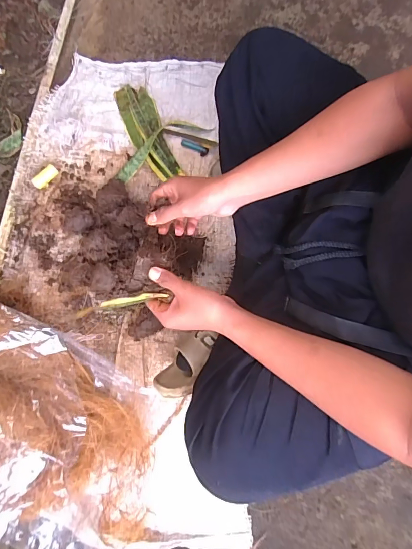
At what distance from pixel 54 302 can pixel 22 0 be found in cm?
71.4

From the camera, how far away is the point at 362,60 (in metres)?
0.811

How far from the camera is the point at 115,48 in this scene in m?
0.777

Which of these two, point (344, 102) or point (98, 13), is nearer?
point (344, 102)

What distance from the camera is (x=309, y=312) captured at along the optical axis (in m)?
0.483

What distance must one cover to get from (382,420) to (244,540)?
420 millimetres

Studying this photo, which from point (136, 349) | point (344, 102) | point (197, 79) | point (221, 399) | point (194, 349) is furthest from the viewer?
point (197, 79)

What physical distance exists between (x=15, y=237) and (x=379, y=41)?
0.965 m

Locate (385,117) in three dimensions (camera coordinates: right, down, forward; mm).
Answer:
(198, -175, 373)

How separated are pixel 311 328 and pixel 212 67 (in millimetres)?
635

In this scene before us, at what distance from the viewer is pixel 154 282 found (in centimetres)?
48.9

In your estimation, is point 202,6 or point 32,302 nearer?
point 32,302

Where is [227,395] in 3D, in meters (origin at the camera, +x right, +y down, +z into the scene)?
(0.026, 0.145, 0.463)

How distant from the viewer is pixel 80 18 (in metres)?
0.790

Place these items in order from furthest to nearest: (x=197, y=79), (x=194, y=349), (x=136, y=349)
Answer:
(x=197, y=79) > (x=136, y=349) > (x=194, y=349)

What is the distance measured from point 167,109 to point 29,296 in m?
0.492

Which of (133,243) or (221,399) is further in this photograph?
(133,243)

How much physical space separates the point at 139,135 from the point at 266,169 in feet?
1.321

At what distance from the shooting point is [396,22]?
821mm

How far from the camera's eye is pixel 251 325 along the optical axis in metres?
0.451

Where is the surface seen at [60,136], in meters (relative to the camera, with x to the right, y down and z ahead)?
(-0.306, -0.292, 0.706)

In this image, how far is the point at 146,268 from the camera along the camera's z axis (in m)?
0.493

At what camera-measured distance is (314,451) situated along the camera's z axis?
1.427 feet
